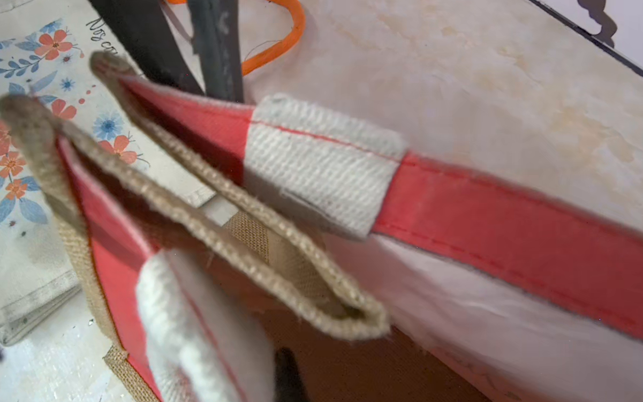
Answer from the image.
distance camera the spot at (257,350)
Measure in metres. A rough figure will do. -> ~0.08 metres
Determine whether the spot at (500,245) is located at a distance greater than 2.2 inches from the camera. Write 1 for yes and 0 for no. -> 1
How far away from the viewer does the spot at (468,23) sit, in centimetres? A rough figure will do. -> ~45 centimetres
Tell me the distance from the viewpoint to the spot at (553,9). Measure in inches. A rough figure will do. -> ~20 inches
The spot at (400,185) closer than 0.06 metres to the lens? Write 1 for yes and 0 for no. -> 0
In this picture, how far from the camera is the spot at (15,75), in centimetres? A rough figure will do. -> ~33 centimetres
